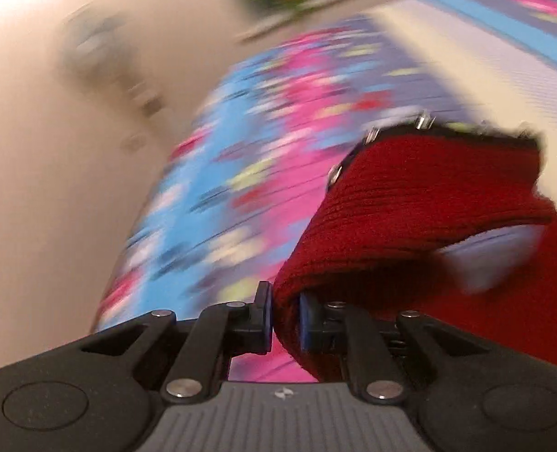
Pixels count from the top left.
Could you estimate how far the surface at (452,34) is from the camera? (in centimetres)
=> The surface at (452,34) sits about 61.2 centimetres away.
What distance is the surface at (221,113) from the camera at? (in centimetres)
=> Looks like 86.6 centimetres.
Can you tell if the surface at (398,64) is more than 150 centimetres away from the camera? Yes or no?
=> no
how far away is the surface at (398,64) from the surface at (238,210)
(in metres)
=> I'd say 0.444 metres.
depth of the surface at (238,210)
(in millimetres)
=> 507 millimetres from the camera.
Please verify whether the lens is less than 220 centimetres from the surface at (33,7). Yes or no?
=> yes
